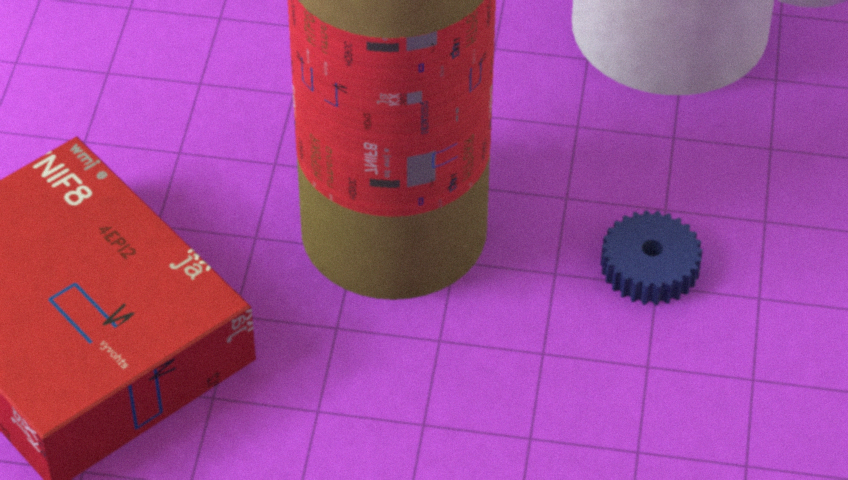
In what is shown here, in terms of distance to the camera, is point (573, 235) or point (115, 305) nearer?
point (115, 305)

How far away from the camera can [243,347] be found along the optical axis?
695 millimetres

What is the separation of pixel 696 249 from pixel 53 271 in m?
0.200

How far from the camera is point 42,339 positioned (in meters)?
0.675

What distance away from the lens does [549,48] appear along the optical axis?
2.600 ft

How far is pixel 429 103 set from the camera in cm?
65.5

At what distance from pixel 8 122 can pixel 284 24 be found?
10.2 centimetres

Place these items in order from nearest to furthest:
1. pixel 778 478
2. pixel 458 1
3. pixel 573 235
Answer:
pixel 458 1
pixel 778 478
pixel 573 235

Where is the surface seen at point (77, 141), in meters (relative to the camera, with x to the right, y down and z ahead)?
(-0.109, -0.031, 0.726)

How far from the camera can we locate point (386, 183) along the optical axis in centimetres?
67.8

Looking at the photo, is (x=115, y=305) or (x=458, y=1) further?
(x=115, y=305)

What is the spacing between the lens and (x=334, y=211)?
69.7 centimetres

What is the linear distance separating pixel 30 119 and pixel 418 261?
152 millimetres

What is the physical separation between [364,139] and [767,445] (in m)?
0.151

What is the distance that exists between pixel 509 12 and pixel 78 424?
0.769 feet

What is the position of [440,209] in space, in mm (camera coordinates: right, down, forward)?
(5, -9, 693)

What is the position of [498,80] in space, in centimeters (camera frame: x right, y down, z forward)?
(2.5, -5.4, 78.2)

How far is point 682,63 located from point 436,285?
120 millimetres

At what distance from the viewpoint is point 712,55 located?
76.6cm

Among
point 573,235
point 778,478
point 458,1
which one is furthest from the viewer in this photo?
point 573,235

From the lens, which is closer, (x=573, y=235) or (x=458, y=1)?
(x=458, y=1)

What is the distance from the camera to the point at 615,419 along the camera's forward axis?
69.1 cm

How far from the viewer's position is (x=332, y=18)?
2.077ft
